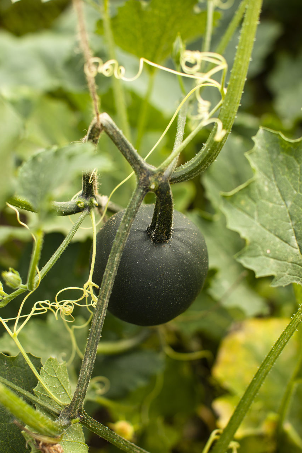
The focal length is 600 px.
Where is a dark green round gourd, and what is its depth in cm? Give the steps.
Position in the image: (153, 269)
Edge pixels: (126, 320), (182, 213)
Apparent span = sqrt((182 - 126)^2 + (320 - 213)^2) = 121 px
Real span: about 12.4 cm
Distance = focal length * real span / apparent span = 600 * 12.4 / 121 = 61.5 cm
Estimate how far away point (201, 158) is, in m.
0.585
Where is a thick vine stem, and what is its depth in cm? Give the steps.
Position in the image: (103, 303)
Edge pixels: (67, 423), (145, 176)
Apparent span = sqrt((145 - 67)^2 + (423 - 176)^2) = 259 px
Real span: about 24.3 cm
Distance = focal length * real span / apparent span = 600 * 24.3 / 259 = 56.3 cm
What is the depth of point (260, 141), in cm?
73.0
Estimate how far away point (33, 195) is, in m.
0.493
